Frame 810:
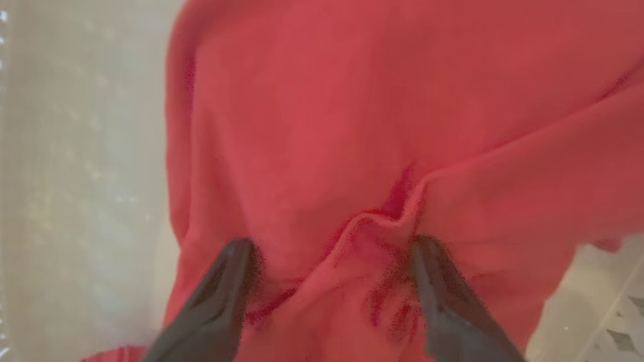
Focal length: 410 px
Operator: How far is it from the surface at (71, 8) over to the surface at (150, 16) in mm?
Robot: 18
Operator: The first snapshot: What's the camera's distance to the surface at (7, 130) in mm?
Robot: 106
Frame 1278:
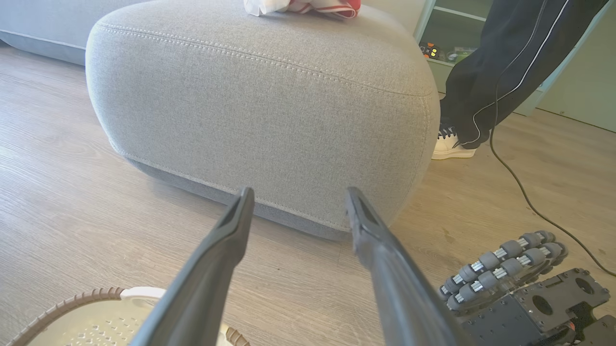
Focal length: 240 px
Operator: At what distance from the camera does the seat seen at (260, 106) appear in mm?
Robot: 298
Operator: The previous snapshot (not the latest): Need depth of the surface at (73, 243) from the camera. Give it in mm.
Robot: 123
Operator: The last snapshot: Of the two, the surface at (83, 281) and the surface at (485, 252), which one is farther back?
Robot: surface at (485, 252)
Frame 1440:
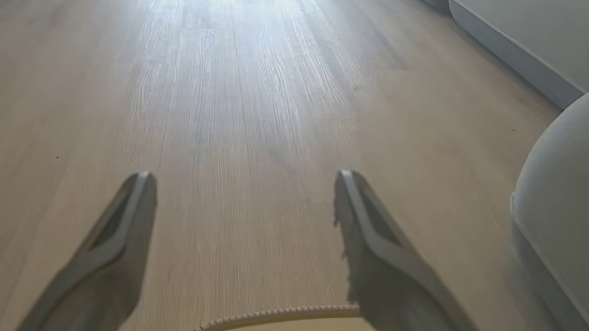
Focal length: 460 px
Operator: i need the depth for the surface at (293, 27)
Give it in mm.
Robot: 1540
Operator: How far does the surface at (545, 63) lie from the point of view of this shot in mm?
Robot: 1213
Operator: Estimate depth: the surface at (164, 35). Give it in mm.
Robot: 1394
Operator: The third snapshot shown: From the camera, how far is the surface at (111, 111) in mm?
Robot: 1011
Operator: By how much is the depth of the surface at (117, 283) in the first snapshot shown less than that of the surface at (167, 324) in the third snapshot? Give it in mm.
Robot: 492
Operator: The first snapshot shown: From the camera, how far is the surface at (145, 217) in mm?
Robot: 123
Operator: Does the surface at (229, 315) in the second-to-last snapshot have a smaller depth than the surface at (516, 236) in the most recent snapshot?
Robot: Yes.
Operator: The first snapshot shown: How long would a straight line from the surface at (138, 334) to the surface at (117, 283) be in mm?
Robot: 20
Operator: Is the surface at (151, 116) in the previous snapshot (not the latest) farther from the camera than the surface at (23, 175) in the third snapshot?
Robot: No.
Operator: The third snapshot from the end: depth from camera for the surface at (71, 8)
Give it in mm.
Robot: 104
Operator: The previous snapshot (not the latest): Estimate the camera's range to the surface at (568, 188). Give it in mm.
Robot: 841
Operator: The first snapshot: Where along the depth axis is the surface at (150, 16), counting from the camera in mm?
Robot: 109
